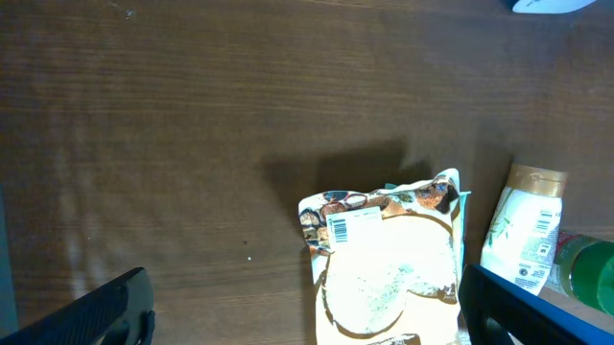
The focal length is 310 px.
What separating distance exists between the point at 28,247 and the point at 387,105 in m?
0.352

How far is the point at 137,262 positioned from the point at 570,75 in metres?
0.506

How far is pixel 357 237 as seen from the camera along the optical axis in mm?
283

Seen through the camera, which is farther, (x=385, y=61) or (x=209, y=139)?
(x=385, y=61)

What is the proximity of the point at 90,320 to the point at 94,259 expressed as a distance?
256 mm

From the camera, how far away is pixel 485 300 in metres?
0.082

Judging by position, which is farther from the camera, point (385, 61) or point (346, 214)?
point (385, 61)

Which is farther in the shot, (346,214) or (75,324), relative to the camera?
(346,214)

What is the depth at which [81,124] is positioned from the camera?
26.6cm

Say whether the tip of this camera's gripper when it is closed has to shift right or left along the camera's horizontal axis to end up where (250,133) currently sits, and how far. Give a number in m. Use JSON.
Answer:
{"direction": "left", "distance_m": 0.053}

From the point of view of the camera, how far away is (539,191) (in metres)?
0.304

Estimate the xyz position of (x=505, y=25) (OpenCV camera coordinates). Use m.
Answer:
(0.215, -0.161, 0.336)

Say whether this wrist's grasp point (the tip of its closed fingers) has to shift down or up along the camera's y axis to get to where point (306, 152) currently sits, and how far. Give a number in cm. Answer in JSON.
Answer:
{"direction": "up", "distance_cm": 5.4}

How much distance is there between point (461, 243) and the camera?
0.296 meters

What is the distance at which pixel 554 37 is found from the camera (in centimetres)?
34.9

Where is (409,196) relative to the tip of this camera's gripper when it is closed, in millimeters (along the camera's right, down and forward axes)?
(92, -12, 186)

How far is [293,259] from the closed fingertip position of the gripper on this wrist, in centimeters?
22.4

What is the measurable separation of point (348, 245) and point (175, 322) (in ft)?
0.595

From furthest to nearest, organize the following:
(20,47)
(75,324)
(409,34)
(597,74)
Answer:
(597,74), (409,34), (20,47), (75,324)

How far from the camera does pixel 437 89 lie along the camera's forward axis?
1.074 feet

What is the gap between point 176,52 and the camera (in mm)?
276

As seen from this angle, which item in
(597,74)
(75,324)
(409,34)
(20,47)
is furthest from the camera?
(597,74)

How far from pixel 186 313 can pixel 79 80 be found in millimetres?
231

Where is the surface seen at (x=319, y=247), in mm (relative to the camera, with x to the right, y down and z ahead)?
(11, 70, 295)

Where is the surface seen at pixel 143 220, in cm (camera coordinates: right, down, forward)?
(-15.0, 4.3, 28.2)

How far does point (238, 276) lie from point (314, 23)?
25.5 centimetres

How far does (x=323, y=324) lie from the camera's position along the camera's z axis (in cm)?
30.7
